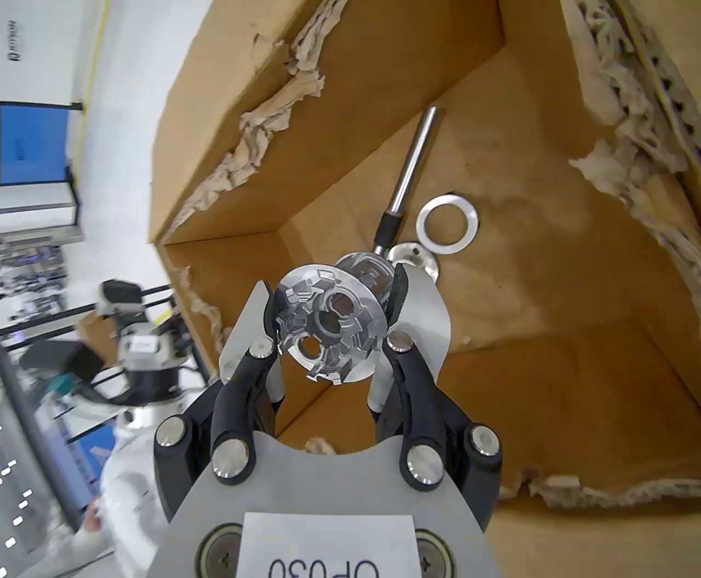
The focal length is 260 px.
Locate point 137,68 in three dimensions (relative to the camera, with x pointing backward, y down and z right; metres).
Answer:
(-1.752, -1.493, -1.413)

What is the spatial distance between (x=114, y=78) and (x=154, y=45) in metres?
0.767

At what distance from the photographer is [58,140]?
9.131 feet

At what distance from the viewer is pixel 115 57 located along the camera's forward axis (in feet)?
6.210

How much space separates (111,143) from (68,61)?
88.6 centimetres

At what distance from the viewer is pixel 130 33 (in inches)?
66.30

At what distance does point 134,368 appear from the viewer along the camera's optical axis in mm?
299

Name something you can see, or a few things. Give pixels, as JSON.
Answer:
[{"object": "cardboard box", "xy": [383, 99]}, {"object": "steel rod", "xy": [409, 160]}, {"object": "machined metal disc", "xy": [328, 328]}, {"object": "flat ring", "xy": [447, 224]}]

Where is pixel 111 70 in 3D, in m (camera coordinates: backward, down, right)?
(-1.987, -1.695, -1.835)

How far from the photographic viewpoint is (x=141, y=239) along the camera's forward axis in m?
2.481

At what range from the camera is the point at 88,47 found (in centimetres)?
209.9

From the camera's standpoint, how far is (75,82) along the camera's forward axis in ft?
7.767

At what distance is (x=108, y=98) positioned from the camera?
213.5 centimetres
